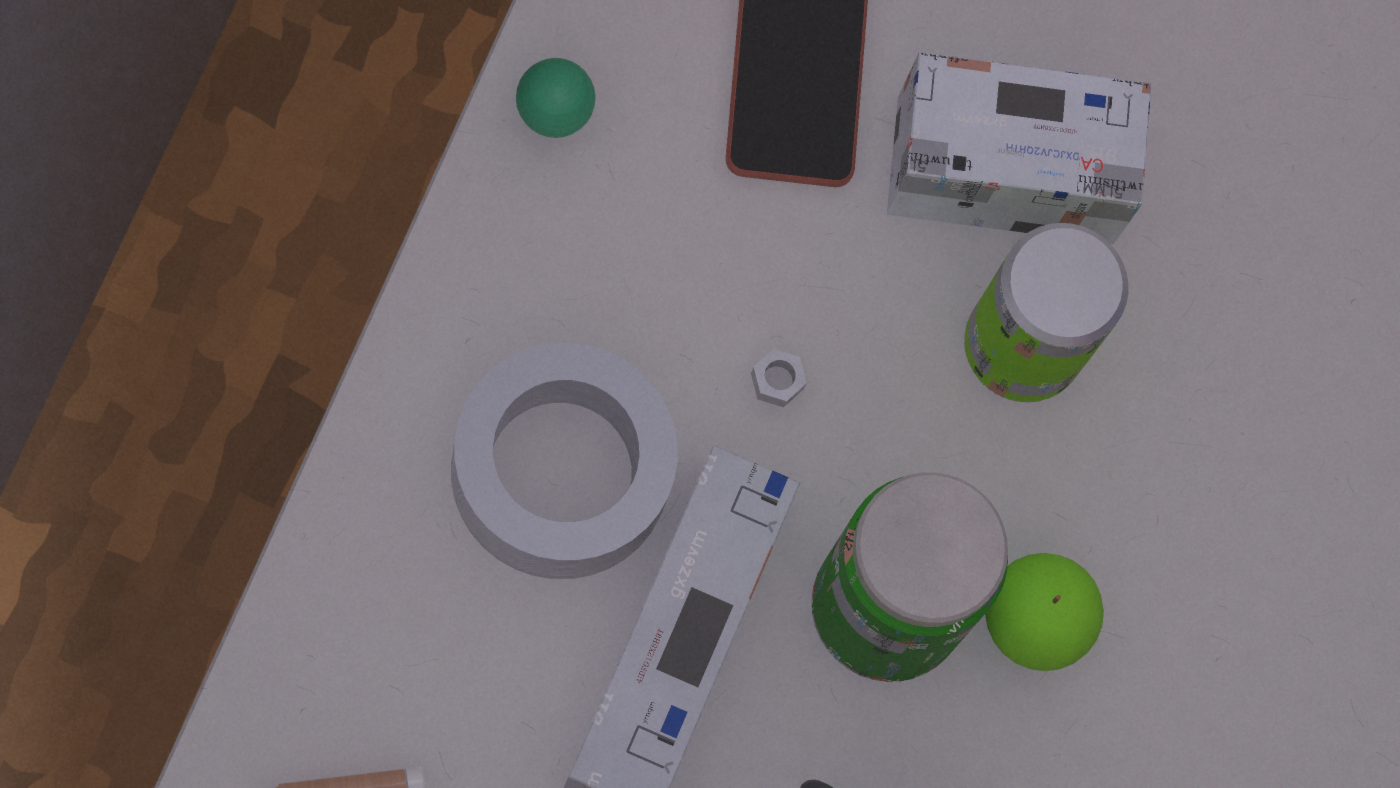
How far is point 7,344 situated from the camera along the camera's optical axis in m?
2.58

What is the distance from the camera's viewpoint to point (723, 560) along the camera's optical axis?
198.7 centimetres

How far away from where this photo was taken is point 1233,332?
2.09 meters

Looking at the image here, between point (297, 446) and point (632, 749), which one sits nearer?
point (632, 749)

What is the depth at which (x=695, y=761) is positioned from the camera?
200.4cm

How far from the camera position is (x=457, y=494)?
6.579ft

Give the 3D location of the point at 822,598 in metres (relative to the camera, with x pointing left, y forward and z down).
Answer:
(-0.063, 1.984, 0.106)

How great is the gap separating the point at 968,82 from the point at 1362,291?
257 mm

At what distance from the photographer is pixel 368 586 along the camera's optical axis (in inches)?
79.11

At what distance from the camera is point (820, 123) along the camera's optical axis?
209.0 cm

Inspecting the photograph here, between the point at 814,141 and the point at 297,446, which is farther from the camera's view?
the point at 297,446

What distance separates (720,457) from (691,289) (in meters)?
0.11

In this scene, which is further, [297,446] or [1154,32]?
[297,446]

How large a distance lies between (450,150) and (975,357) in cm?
30.4

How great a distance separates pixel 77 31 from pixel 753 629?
64.7cm

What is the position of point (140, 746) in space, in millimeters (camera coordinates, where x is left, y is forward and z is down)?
(403, 2766, 254)

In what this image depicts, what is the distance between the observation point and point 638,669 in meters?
1.97
